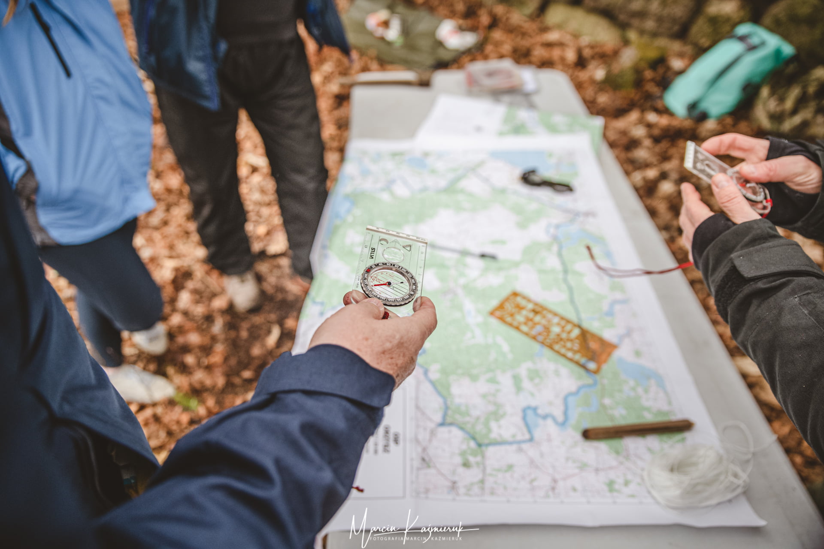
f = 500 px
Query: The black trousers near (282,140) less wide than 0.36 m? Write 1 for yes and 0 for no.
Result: 0
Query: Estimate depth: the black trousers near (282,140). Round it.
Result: Its depth is about 155 cm.
